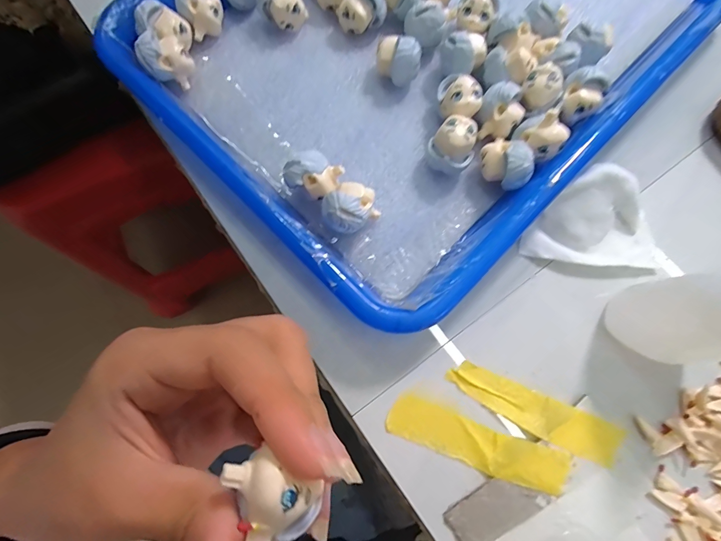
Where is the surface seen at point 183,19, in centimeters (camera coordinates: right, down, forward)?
(-10.1, -14.3, 20.8)

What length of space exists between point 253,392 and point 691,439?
207 millimetres

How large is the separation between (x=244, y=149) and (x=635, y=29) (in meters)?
0.253

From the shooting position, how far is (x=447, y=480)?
17.3 centimetres

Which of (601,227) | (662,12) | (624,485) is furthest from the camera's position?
(662,12)

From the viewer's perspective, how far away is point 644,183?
0.215m

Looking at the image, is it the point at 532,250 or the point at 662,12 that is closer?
the point at 532,250

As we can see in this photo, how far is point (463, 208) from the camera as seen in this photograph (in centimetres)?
19.9

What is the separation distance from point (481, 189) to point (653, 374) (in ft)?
0.425

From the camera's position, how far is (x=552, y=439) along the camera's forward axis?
174 millimetres

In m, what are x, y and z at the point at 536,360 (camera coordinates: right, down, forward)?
(0.090, 0.046, 0.187)

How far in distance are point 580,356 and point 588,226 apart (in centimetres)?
6.9

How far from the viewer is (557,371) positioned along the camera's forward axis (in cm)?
18.5

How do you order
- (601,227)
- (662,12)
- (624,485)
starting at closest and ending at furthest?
(624,485)
(601,227)
(662,12)

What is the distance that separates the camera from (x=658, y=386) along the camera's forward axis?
186 millimetres

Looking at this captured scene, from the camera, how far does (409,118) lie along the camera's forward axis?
212 millimetres

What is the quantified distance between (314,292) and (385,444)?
8.4cm

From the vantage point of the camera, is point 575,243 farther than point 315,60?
No

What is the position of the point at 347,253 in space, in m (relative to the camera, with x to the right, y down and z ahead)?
(-0.007, -0.009, 0.190)

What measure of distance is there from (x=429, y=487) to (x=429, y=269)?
10.5cm

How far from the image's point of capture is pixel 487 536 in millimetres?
164

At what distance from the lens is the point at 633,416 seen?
0.179 meters
